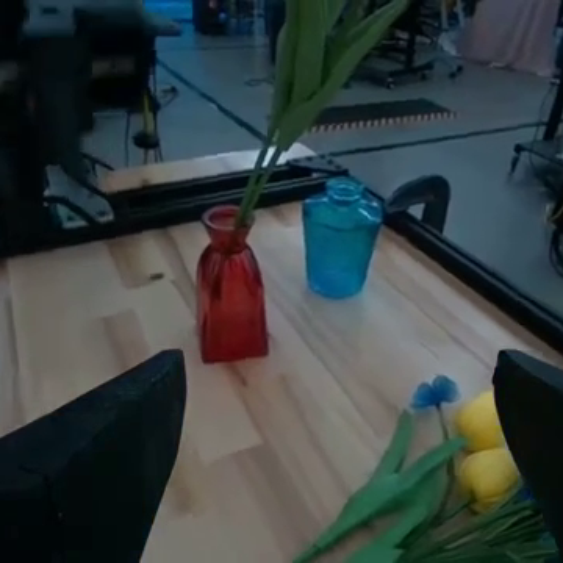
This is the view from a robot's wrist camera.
Prompt: Of the red vase near 232,290 and the blue vase near 343,211, which sits deeper in the scene?
Response: the blue vase

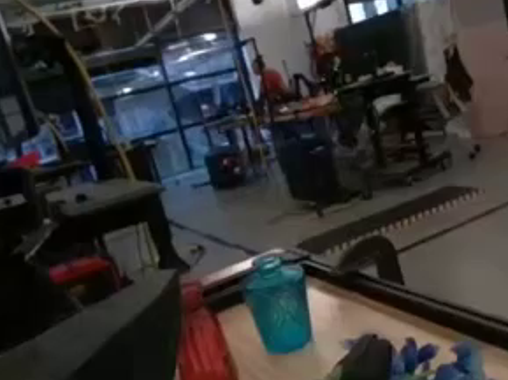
Prompt: Of the dark tulip near 366,363 and the blue vase, which sits deeper in the scene?
Response: the blue vase

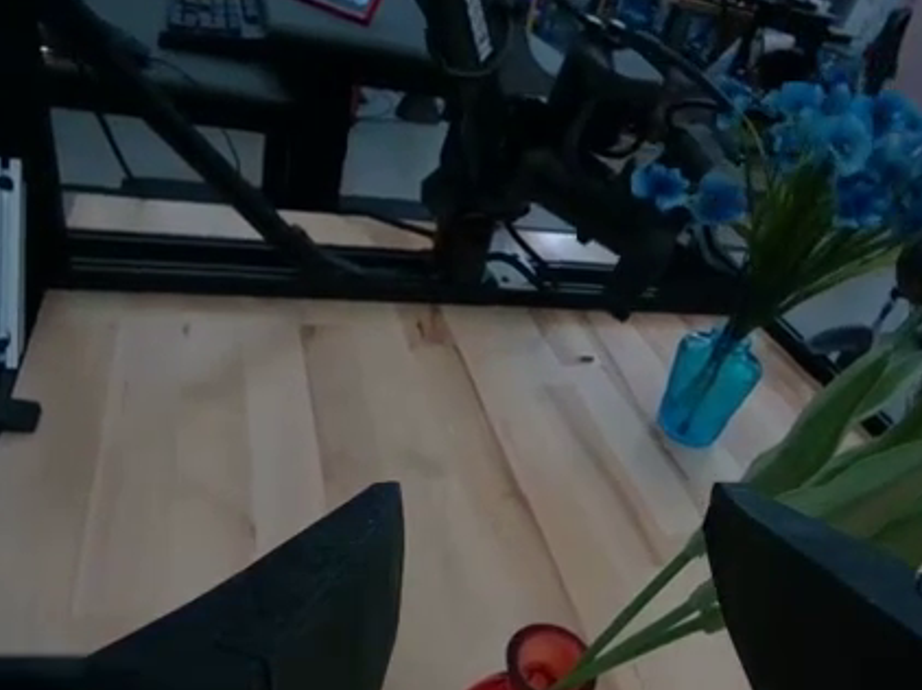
Prompt: Of the blue vase near 711,387 and the blue blossom near 656,180, which sits deeper in the scene?
Response: the blue vase

